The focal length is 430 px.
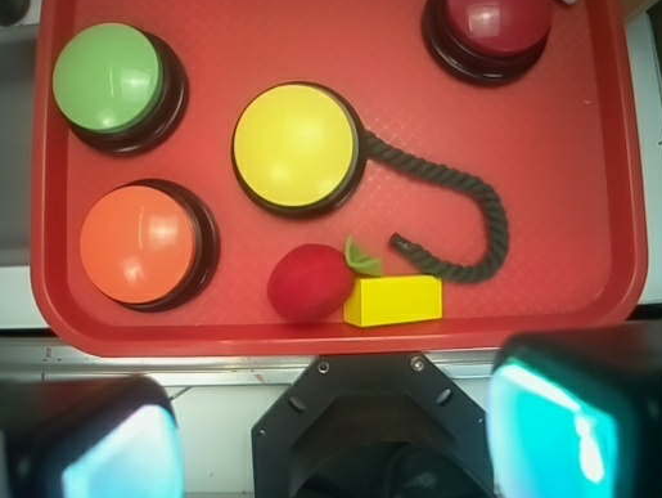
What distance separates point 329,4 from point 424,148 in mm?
122

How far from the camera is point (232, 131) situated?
0.287 m

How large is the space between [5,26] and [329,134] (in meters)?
0.262

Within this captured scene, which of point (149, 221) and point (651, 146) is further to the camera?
point (651, 146)

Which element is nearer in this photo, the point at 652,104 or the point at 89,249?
the point at 89,249

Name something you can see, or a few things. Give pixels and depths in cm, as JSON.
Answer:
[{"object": "round green domed button", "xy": [107, 76], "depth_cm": 25.5}, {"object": "large round pale-yellow domed button", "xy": [293, 147], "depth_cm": 25.2}, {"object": "round orange domed button", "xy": [139, 242], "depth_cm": 24.9}, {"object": "green leaf", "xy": [360, 260], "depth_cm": 25.5}, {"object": "round dark-red domed button", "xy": [495, 8], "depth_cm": 25.8}, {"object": "small yellow wedge-shaped block", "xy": [392, 301], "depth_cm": 26.8}]

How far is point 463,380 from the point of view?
10.95 inches

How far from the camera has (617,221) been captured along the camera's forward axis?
0.283m

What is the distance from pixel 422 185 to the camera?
0.937ft

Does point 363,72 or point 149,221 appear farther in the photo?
point 363,72

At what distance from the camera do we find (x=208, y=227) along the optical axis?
0.272 m

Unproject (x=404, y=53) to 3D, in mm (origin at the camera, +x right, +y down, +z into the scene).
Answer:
(51, -136, 289)

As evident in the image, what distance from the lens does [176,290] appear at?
257 millimetres

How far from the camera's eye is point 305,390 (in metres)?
0.263

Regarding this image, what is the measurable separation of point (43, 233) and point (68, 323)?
0.061 metres

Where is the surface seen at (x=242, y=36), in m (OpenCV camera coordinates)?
(-0.062, -0.147, 0.289)

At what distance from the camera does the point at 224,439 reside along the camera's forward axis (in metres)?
0.278

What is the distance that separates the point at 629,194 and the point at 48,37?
1.360 ft
